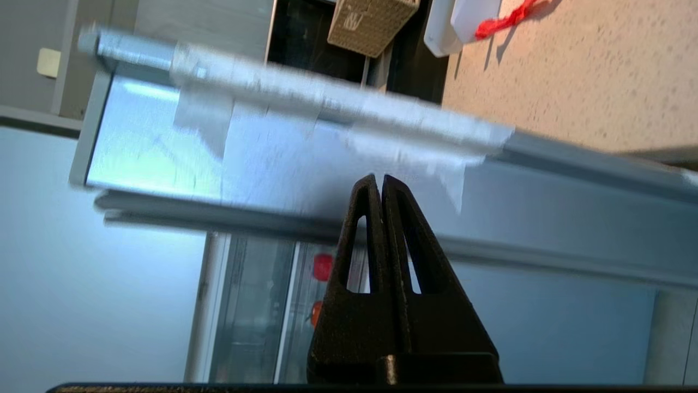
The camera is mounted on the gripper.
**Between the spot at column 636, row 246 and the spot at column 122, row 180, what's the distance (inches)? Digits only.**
10.6

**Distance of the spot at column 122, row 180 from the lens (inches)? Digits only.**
5.3

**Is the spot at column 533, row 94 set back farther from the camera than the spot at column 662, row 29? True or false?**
true

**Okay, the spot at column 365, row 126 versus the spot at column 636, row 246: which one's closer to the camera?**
spot at column 365, row 126

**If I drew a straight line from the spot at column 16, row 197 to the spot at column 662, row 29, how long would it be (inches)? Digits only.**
33.4

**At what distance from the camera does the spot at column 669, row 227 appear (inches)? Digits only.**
8.4

